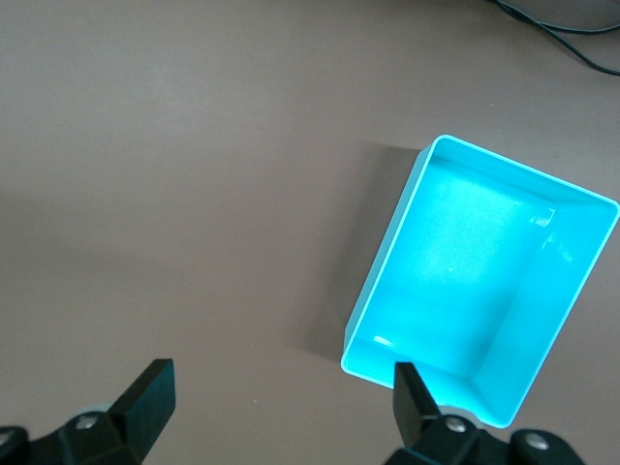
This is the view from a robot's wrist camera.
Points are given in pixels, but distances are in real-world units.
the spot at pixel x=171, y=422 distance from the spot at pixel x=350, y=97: 591 millimetres
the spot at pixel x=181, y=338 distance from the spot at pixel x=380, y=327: 315 millimetres
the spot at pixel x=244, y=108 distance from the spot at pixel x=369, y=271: 304 millimetres
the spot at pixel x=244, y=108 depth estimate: 540 millimetres
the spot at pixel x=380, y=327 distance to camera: 582 millimetres
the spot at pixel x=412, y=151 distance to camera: 542 millimetres
